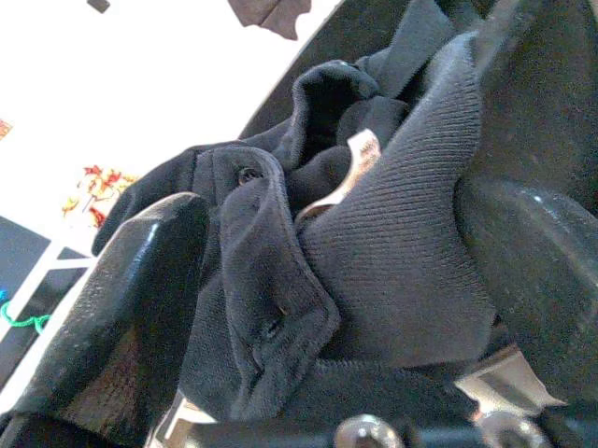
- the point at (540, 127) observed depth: 10.6 cm
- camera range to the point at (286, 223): 10.5 cm
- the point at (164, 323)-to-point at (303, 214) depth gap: 4.4 cm
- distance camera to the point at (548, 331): 7.0 cm
